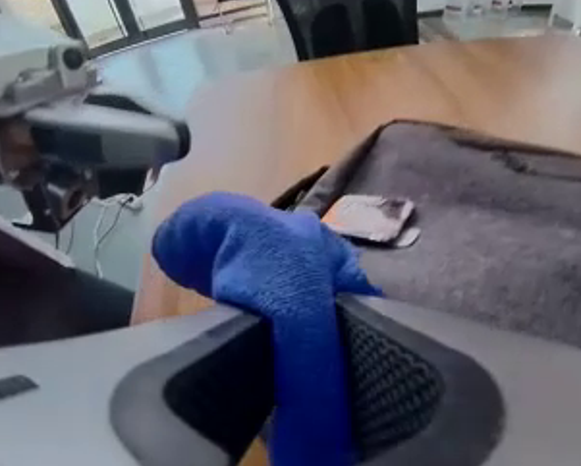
Query: What is the direct line distance between pixel (491,173) and the blue cloth at (267,269)?
A: 7 inches
B: 4 inches
Result: A
Query: Estimate the real-world distance between pixel (91,236) and pixel (441,159).
A: 65 inches
B: 127 inches
Result: A
Query: What is the distance between the camera and the blue cloth at (267,269)?
A: 4 inches
B: 9 inches
Result: A
Query: Which one's further back, pixel (441,159) or pixel (91,236)?
A: pixel (441,159)
B: pixel (91,236)
Result: B
Query: What depth does the camera see pixel (491,173) at?
A: 10 inches
B: 7 inches
Result: B
Query: So how far is pixel (226,99) from pixel (263,14)?
A: 255 inches
B: 130 inches
Result: B
